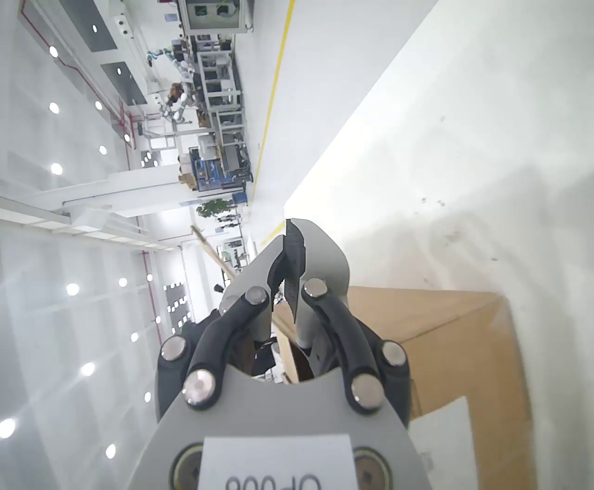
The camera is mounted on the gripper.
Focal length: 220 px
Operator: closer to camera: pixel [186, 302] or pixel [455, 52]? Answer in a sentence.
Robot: The nearer one is pixel [455, 52].
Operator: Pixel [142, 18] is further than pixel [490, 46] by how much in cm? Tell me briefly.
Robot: Around 409 centimetres deeper.
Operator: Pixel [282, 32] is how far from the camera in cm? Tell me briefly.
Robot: 190 centimetres.
